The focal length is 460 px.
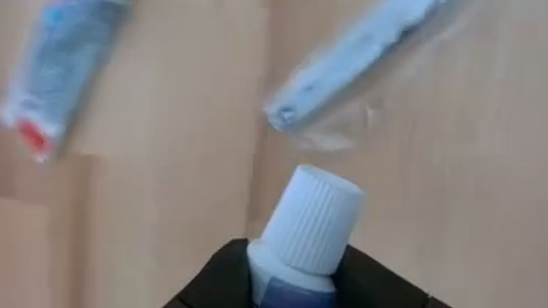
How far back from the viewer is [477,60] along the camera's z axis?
0.551 ft

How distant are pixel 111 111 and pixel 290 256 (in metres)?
0.135

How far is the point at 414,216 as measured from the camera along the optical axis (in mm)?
176

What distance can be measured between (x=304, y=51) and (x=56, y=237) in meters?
0.140

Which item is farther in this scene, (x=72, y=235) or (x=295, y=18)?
(x=72, y=235)

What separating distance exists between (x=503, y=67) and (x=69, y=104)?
0.559 feet

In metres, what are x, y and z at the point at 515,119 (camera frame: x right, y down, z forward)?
(0.086, -0.012, 0.167)

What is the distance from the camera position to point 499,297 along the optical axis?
0.172 m

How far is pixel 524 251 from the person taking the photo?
17.0 centimetres

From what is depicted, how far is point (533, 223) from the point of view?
0.168m

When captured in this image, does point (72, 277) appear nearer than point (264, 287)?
No

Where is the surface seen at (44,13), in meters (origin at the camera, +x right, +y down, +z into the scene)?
(-0.091, -0.056, 0.178)

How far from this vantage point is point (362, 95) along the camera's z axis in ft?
0.577

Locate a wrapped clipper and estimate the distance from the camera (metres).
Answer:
(365, 39), 0.166 metres

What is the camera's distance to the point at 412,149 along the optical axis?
0.571 feet

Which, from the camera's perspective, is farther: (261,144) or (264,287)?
(261,144)

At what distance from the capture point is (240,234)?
0.188m

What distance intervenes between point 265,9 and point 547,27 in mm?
99

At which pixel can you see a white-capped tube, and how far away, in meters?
(295, 266), 0.088 meters
